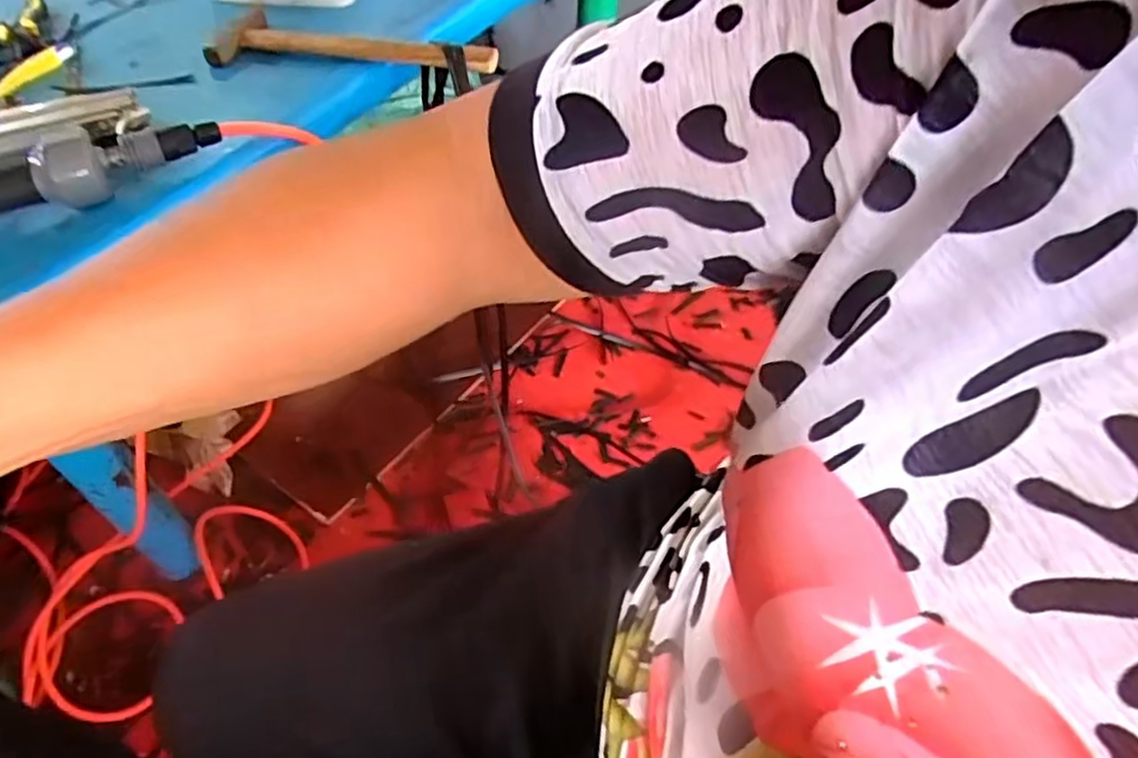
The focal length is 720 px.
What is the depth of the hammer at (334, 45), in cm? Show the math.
Edge pixels: (208, 43), (498, 51)
True size parallel to the image plane ≈ 26.7 cm
Size in pixels = sqrt((498 - 208)^2 + (51 - 43)^2) = 290 px
Distance from the camera = focal length * true size / size in pixels = 720 * 26.7 / 290 = 66.3 cm
